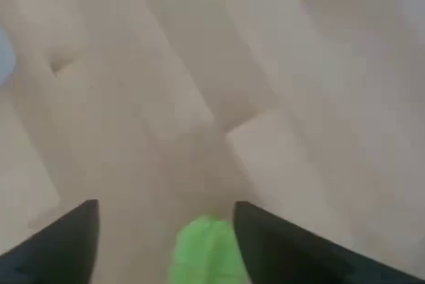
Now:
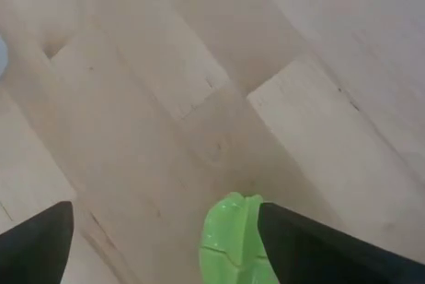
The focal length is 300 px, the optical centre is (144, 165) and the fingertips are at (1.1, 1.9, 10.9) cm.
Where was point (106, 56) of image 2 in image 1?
[105, 79]
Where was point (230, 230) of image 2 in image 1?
[199, 248]
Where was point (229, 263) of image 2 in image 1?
[195, 277]
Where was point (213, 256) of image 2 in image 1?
[182, 269]
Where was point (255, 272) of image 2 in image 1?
out of view
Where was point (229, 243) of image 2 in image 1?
[196, 260]
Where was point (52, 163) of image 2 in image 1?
[41, 168]
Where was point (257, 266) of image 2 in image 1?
out of view
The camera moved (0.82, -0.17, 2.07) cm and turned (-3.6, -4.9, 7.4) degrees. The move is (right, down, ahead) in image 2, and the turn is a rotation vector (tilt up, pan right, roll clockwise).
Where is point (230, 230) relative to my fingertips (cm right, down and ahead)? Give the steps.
In image 1: (199, 248)
Lens distortion: small
Corrected for the turn = (199, 248) rotated by (3.6, 4.9, -7.4) degrees = (234, 220)
Shift in y = 220 - 230 = -10 px
Pixels from centre = 220 - 165 = 55 px
Depth = (focal length * move down - pixels from centre * move ahead) / shift = (300 * (-0.17) - 55 * 2.07) / (-10) = (-51 - 113.85) / (-10) = -164.85 / (-10) = 16.5 cm
Right of the camera = (x - centre x) * depth / focal length = (230 - 144) * 16.5 / 300 = 4.7 cm
Down from the camera = (y - centre y) * depth / focal length = (230 - 165) * 16.5 / 300 = 3.6 cm
Offset = (right, down, depth) - fingertips = (4.7, 3.6, 16.5) - (1.1, 1.9, 10.9) = (3.6, 1.7, 5.6) cm
Between the fingers? no
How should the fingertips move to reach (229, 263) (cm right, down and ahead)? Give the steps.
In image 1: (195, 277)
Lens distortion: small
Corrected for the turn = (195, 277) rotated by (3.6, 4.9, -7.4) degrees = (233, 249)
Shift in y = 249 - 263 = -14 px
Pixels from centre = 249 - 165 = 84 px
Depth = (focal length * move down - pixels from centre * move ahead) / shift = (300 * (-0.17) - 84 * 2.07) / (-14) = (-51 - 173.88) / (-14) = -224.88 / (-14) = 16.1 cm
Right of the camera = (x - centre x) * depth / focal length = (229 - 144) * 16.1 / 300 = 4.6 cm
Down from the camera = (y - centre y) * depth / focal length = (263 - 165) * 16.1 / 300 = 5.3 cm
Offset = (right, down, depth) - fingertips = (4.6, 5.3, 16.1) - (1.1, 1.9, 10.9) = (3.5, 3.4, 5.2) cm
Between the fingers? no
